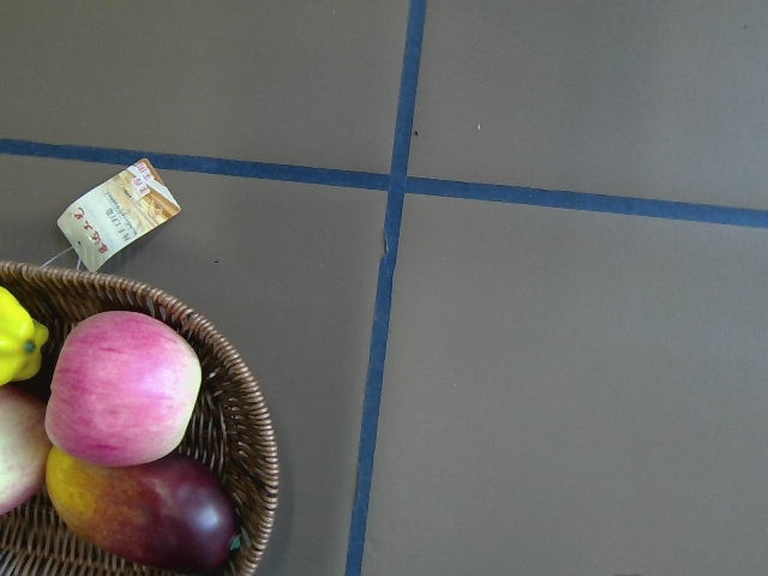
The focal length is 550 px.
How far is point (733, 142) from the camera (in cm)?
32.1
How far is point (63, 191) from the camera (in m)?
0.364
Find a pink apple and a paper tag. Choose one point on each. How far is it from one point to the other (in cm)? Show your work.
Pink apple: at (126, 375), depth ≈ 27.9 cm
Paper tag: at (113, 215), depth ≈ 35.2 cm
Offset in the image plane ≈ 9.9 cm
Depth offset = 35.2 − 27.9 = 7.3 cm
Distance = √(offset in the image plane² + depth offset²) = √(9.9² + 7.3²) = 12.3 cm
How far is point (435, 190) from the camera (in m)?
0.340
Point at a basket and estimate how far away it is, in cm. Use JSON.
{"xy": [231, 435], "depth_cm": 35.2}
